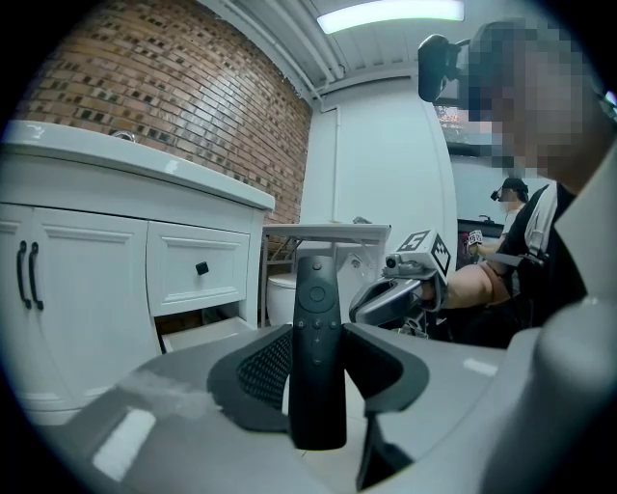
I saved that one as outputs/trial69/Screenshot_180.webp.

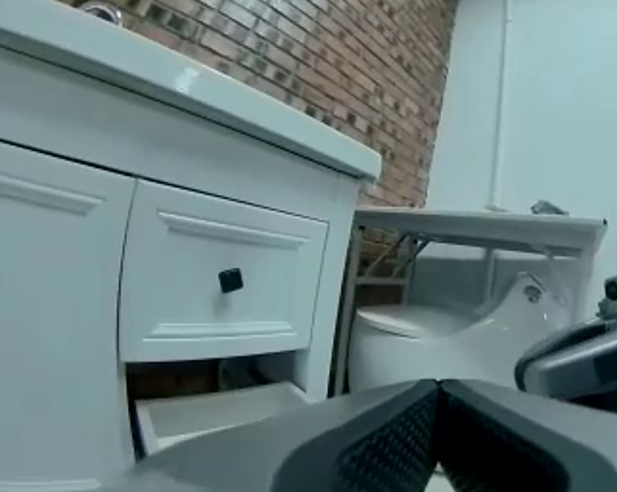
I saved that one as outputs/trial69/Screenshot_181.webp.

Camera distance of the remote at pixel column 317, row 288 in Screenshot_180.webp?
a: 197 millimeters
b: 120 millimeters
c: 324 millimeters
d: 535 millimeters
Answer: b
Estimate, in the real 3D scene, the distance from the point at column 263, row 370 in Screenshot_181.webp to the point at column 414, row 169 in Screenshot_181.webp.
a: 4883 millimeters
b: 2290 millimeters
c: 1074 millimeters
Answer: c
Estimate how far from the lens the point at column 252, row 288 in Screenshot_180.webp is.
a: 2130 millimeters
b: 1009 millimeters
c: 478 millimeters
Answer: c
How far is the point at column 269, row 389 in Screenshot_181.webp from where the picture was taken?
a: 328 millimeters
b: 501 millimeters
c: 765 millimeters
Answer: b
